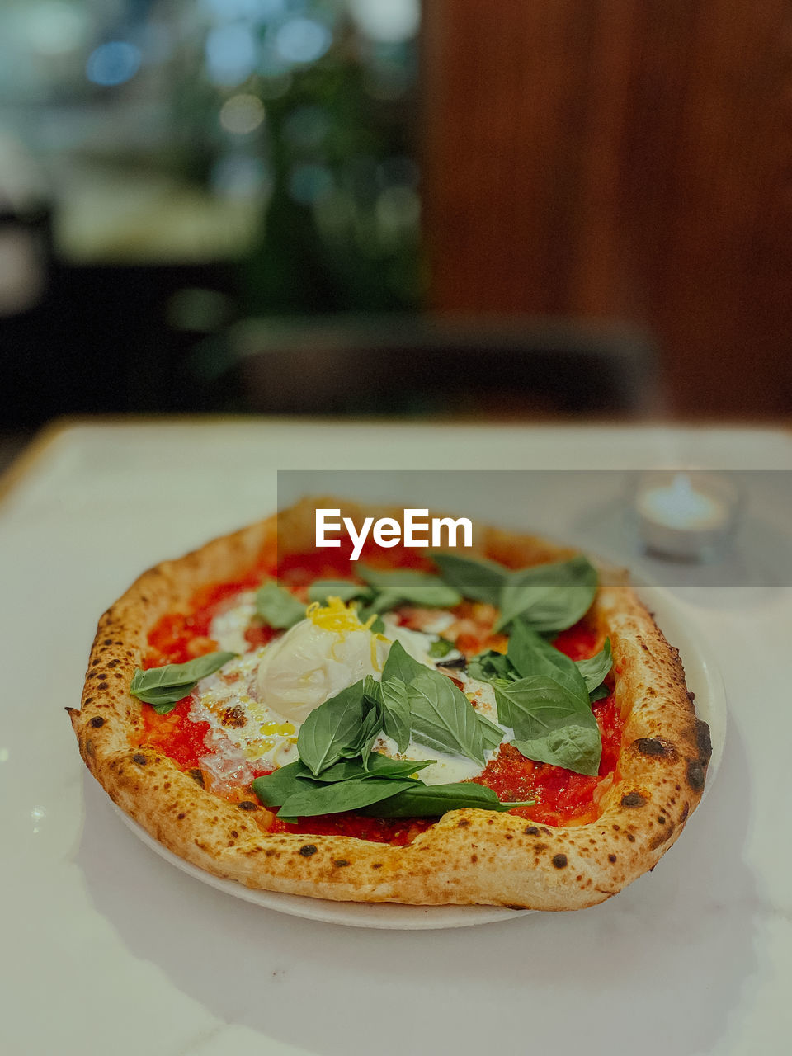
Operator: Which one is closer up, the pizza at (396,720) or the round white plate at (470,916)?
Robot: the round white plate
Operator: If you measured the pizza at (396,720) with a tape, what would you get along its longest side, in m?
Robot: approximately 0.302 m
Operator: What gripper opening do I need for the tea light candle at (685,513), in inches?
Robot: approximately 2.3 in
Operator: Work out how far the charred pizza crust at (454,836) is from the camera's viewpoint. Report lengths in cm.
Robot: approximately 50.8 cm
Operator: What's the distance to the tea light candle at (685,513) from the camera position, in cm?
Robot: approximately 80.3 cm
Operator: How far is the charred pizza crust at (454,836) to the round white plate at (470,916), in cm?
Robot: approximately 3.3 cm
